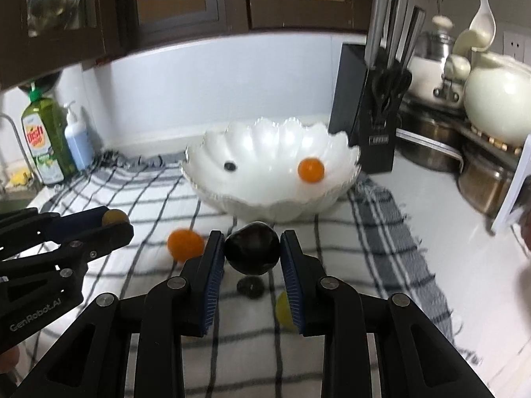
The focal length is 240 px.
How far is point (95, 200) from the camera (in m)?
0.41
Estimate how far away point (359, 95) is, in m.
0.35
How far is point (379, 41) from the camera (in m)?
0.28
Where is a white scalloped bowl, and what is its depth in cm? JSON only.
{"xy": [249, 145], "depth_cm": 49.2}
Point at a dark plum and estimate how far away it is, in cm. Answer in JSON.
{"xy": [253, 247], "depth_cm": 11.4}
